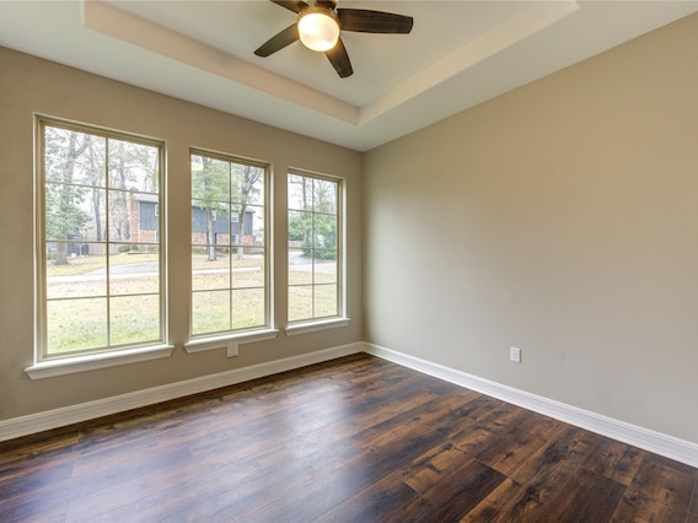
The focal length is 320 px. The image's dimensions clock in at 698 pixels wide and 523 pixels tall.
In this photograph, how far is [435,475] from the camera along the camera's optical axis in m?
1.79

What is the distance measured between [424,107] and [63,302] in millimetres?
3338

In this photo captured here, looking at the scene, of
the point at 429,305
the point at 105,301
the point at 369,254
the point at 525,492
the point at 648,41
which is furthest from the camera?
the point at 369,254

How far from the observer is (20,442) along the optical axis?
2.04 metres

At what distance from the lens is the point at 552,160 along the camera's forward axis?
2.47m

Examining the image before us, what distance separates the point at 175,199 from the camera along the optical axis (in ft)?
8.96

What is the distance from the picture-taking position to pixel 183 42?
222 centimetres

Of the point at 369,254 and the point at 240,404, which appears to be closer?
the point at 240,404

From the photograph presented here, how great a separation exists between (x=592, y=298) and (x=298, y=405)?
234cm

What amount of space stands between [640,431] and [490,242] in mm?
1593

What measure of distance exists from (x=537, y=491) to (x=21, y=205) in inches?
141

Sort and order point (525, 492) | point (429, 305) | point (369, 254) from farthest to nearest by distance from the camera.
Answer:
point (369, 254) → point (429, 305) → point (525, 492)

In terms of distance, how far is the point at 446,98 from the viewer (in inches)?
110

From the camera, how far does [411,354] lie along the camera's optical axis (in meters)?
3.53

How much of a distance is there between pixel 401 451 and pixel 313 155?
118 inches

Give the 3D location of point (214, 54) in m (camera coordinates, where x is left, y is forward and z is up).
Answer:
(1.00, 2.36, 1.54)

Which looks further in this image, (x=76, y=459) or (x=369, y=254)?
(x=369, y=254)

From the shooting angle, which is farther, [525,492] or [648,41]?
[648,41]

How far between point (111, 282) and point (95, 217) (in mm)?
519

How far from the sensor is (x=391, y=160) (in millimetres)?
3751

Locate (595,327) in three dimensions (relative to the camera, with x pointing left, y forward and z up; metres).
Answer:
(-1.72, 2.27, -0.46)

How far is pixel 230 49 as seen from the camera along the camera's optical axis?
7.79 feet

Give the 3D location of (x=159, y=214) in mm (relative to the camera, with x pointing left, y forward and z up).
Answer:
(1627, 2712, 405)
